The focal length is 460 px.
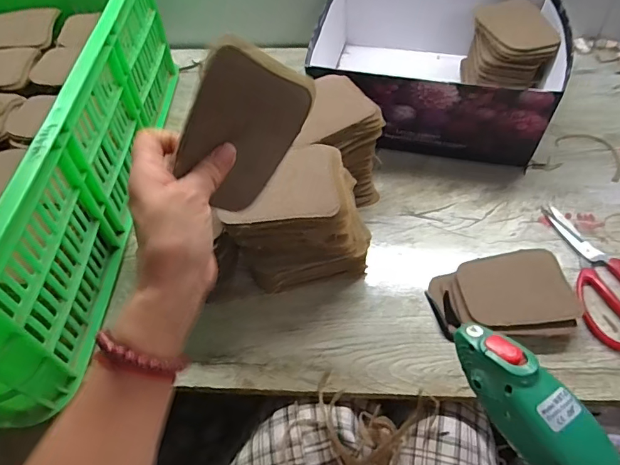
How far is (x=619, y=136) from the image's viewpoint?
2.127ft

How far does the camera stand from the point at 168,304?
28.0 centimetres

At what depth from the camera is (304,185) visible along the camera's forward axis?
42.0 cm

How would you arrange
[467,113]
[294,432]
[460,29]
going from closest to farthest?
[294,432] → [467,113] → [460,29]

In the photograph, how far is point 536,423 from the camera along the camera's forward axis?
25.2 cm

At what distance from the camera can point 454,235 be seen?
1.834 feet

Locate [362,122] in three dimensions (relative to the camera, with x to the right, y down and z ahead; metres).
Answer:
(0.058, -0.123, 0.513)

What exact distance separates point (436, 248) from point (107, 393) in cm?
39.4

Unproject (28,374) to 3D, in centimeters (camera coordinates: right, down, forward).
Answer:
(-24.2, 12.2, 39.3)

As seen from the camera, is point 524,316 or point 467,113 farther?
point 467,113

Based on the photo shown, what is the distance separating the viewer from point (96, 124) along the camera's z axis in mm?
506

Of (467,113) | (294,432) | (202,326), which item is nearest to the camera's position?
(294,432)

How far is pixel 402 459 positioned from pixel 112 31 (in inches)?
21.56

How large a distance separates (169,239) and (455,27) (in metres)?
0.731

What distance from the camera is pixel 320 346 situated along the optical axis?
47.6 cm

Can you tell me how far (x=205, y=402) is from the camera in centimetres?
95.4

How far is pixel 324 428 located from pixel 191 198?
26.3 centimetres

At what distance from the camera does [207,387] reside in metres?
0.455

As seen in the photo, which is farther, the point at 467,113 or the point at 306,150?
the point at 467,113

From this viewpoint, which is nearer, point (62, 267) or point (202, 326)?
point (62, 267)

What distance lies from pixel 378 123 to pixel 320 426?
1.080ft

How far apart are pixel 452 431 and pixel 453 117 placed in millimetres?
367

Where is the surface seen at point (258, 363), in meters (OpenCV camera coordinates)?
(-0.053, 0.134, 0.468)
